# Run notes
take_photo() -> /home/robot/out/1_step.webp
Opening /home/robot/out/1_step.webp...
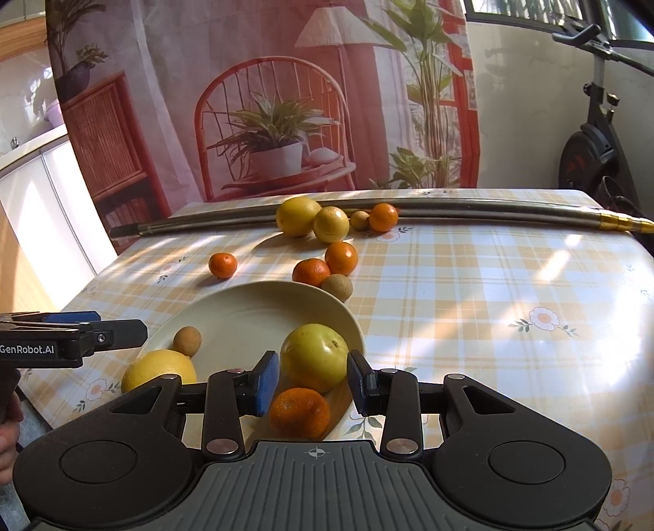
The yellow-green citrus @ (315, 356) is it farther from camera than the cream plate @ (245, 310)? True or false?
False.
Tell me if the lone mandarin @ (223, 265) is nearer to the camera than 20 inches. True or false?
True.
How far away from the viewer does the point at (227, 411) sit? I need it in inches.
3 inches.
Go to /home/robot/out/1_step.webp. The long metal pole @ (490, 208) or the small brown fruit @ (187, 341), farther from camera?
The long metal pole.
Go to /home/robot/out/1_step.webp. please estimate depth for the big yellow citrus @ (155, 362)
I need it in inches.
7 inches.
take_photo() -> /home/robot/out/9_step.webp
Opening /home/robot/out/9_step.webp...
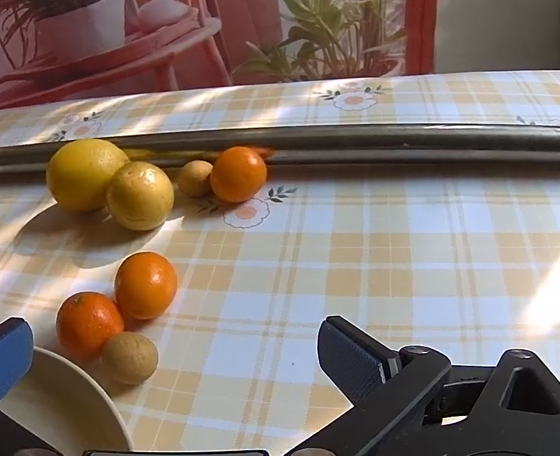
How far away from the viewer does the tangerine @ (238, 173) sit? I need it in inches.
12 inches.
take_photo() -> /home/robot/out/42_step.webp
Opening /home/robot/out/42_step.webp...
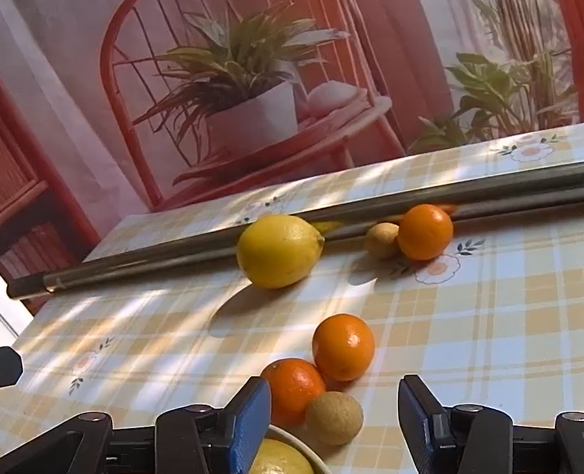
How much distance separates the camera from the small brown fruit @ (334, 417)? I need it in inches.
8 inches.
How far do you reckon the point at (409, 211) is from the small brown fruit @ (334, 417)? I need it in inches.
6 inches.
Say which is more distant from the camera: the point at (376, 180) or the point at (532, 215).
The point at (376, 180).
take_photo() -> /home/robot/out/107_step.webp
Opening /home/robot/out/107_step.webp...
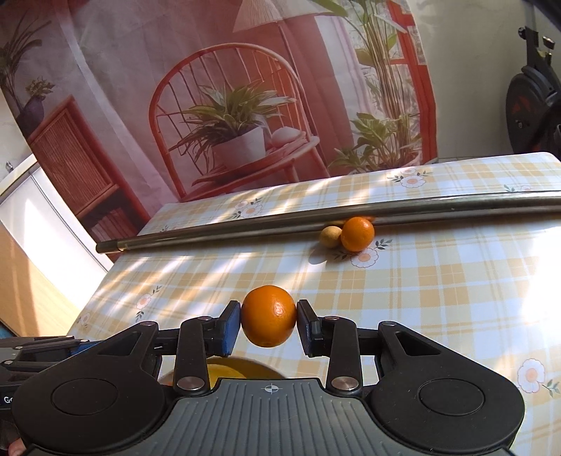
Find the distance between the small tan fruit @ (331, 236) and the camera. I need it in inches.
11 inches.
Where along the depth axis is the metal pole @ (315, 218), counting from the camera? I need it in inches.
12 inches.
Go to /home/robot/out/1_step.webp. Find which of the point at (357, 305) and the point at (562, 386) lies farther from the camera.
The point at (357, 305).
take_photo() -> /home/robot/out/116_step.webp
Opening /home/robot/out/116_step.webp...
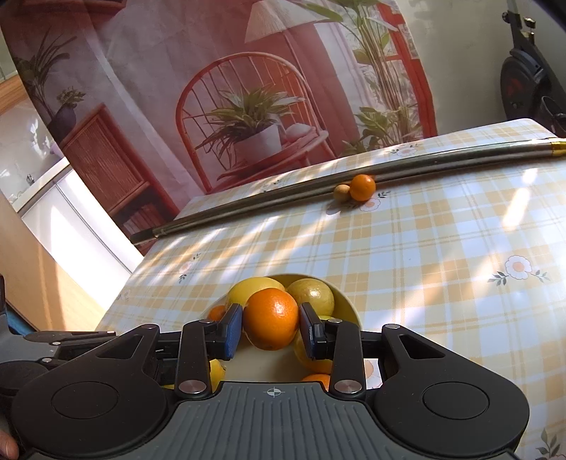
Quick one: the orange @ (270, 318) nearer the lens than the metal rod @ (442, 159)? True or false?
True.
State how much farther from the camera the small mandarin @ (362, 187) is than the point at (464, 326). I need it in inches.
7 inches.
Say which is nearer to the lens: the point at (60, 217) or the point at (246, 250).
The point at (246, 250).
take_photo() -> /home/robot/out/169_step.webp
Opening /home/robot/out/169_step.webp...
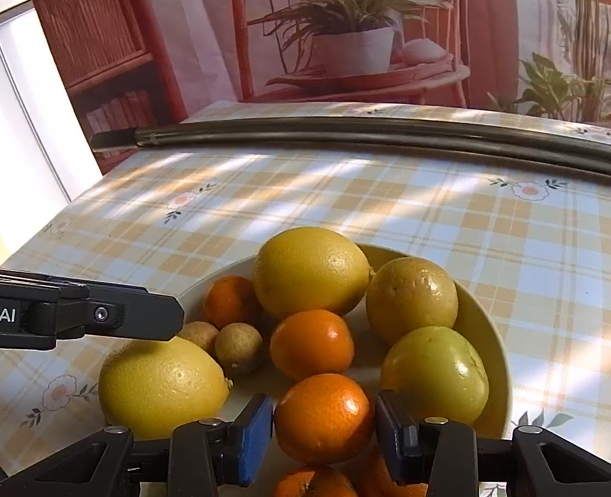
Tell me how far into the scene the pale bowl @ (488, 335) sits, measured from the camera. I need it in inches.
7 inches.
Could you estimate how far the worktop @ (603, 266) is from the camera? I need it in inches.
9 inches.
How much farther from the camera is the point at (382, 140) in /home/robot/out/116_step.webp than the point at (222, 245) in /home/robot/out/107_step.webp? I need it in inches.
17 inches.
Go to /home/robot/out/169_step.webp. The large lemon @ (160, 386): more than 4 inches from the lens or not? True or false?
True.
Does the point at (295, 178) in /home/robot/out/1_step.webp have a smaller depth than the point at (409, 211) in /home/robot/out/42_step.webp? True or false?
False.
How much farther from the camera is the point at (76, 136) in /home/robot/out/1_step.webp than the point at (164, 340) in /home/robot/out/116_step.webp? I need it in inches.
17 inches.
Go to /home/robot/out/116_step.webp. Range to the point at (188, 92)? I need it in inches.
24 inches.
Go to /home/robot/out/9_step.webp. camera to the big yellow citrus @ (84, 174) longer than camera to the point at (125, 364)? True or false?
True.
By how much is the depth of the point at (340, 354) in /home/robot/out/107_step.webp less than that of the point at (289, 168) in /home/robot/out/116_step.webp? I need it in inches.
28 inches.
